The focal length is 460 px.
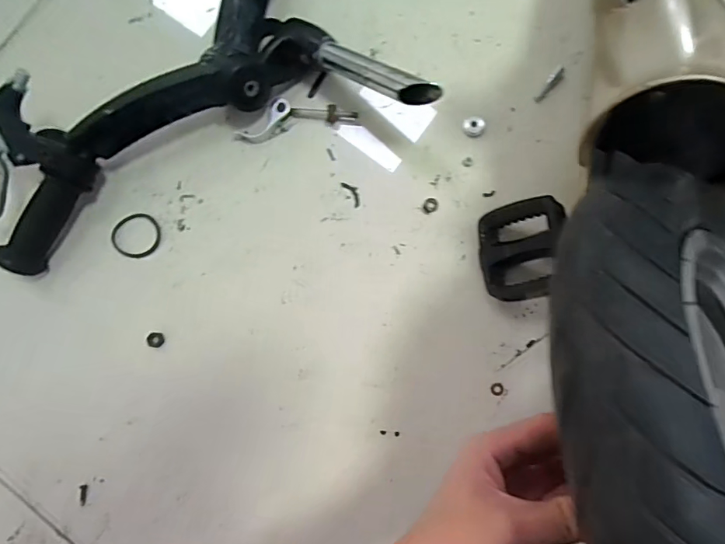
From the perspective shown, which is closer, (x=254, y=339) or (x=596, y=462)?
(x=596, y=462)

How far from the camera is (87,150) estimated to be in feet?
1.383

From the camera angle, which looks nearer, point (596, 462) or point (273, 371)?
point (596, 462)

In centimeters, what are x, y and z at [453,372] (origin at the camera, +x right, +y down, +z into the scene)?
(8.0, 8.7, 39.5)

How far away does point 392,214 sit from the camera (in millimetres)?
414

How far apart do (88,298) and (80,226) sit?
0.230ft

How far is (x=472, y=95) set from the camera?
41.3 centimetres

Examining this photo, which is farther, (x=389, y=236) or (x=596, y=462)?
(x=389, y=236)

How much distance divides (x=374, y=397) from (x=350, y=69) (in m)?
0.272

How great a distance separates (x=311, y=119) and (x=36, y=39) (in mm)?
301

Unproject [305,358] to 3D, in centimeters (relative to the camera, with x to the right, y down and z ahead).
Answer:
(-4.8, 7.5, 40.9)

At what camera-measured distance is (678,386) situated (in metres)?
0.131

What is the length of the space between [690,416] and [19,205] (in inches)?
20.40

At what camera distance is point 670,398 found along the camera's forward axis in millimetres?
130

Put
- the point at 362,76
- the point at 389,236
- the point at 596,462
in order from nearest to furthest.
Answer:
the point at 596,462
the point at 362,76
the point at 389,236

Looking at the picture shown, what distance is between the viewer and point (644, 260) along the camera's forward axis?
157mm

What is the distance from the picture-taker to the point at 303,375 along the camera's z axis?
40.9 centimetres

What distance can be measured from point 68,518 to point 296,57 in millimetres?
443

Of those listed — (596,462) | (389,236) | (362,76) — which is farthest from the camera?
(389,236)

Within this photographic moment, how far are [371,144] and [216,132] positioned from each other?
0.483ft

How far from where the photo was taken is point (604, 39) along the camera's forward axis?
0.259 m

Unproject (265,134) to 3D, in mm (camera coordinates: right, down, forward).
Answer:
(-89, -128, 439)

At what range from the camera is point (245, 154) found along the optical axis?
0.440m
